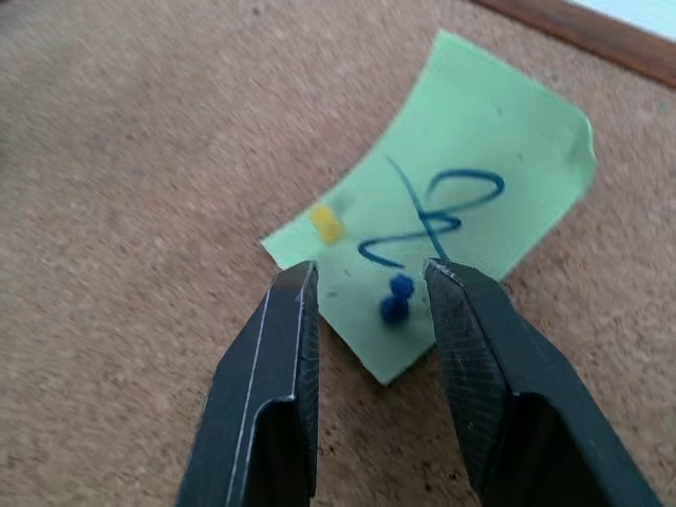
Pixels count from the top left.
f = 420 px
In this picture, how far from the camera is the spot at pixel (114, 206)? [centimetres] About 13 centimeters
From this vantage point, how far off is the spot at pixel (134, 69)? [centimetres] About 17 centimeters
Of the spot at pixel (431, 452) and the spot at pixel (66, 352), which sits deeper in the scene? The spot at pixel (66, 352)
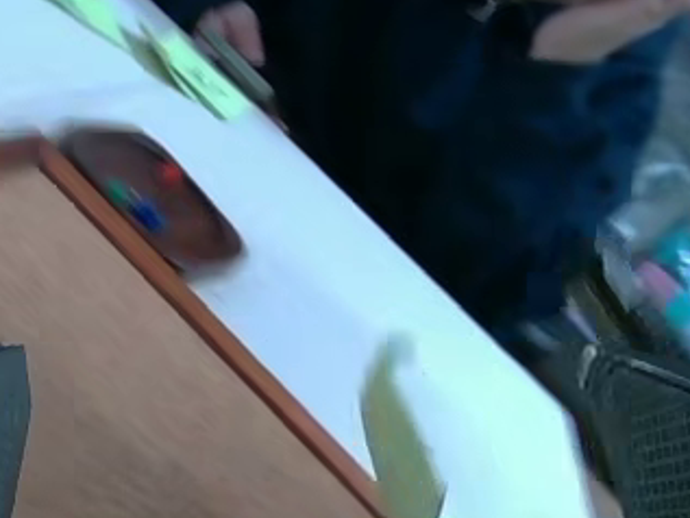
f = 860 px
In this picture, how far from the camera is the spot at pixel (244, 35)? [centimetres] About 82 centimeters
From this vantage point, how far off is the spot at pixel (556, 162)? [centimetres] About 84 centimeters
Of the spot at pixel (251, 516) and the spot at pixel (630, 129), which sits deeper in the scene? The spot at pixel (630, 129)
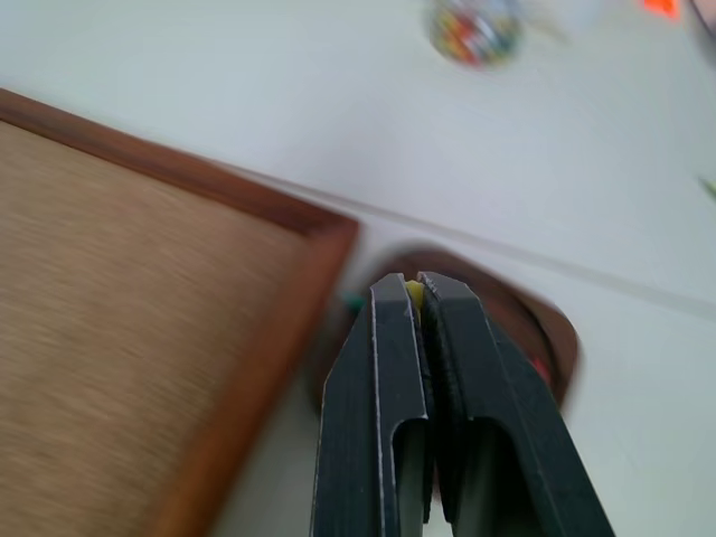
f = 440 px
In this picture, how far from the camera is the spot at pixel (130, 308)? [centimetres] About 17 centimeters
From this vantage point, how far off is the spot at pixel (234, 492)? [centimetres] About 14 centimeters
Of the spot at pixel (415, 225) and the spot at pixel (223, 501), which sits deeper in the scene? The spot at pixel (415, 225)
